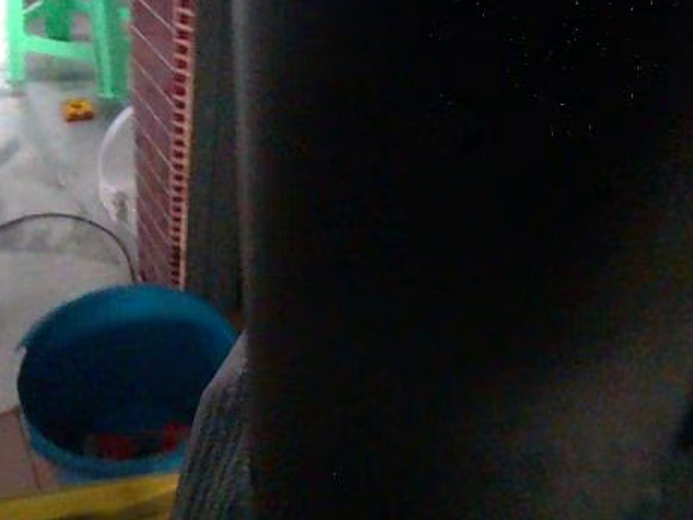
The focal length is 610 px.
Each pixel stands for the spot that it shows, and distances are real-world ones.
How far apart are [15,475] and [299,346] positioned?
92.4 centimetres

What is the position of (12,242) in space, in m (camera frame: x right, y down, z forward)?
(-0.622, -0.032, 1.099)

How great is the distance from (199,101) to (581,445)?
0.73 metres

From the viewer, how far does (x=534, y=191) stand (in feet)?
0.17

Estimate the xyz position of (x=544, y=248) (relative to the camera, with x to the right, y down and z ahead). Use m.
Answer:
(0.017, -0.001, 0.053)

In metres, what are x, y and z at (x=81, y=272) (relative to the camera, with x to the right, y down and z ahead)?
(-0.480, 0.024, 1.081)

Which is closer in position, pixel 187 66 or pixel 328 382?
pixel 328 382

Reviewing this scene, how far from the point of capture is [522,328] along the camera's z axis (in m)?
0.06

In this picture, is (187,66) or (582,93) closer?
(582,93)

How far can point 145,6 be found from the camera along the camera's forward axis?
75.3 cm

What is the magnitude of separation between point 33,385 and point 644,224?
755 millimetres

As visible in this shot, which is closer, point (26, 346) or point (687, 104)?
point (687, 104)

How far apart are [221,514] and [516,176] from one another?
5.0 centimetres

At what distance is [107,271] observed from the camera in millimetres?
1096

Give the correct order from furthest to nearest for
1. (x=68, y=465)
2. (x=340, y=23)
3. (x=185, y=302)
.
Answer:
(x=185, y=302), (x=68, y=465), (x=340, y=23)

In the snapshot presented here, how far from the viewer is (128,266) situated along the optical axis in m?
1.11

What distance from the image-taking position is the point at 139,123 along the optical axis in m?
0.87

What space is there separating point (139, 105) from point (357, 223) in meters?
0.88

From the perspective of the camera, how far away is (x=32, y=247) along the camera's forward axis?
3.616ft

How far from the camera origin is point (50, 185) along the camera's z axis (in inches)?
48.52

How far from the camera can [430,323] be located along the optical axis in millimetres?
58

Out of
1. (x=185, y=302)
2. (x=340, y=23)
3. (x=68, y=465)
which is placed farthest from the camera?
(x=185, y=302)

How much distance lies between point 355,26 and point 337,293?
0.02 metres
